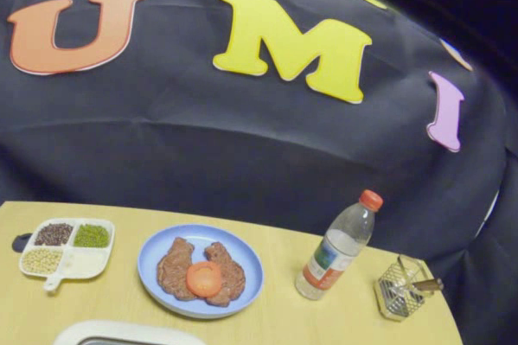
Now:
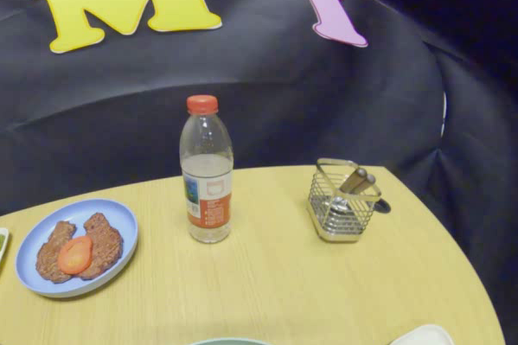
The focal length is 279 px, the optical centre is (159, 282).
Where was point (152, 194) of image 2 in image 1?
[258, 238]
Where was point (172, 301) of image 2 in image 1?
[284, 340]
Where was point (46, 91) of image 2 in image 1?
[194, 101]
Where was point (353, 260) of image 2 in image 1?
[398, 335]
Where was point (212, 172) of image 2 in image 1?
[350, 252]
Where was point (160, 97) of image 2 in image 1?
[286, 151]
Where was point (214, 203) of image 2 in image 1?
[337, 273]
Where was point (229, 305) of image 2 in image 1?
out of view
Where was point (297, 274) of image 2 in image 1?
[363, 336]
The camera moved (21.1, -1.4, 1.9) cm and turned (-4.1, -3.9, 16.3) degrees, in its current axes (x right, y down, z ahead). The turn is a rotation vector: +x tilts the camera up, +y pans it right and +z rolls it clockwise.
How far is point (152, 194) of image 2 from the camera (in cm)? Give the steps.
Same point in image 1: (258, 238)
Lens distortion: too large to triangulate
Estimated depth ≈ 50.0 cm
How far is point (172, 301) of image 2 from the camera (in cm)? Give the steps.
Same point in image 1: (284, 340)
Lens distortion: too large to triangulate
Estimated depth ≈ 34.6 cm
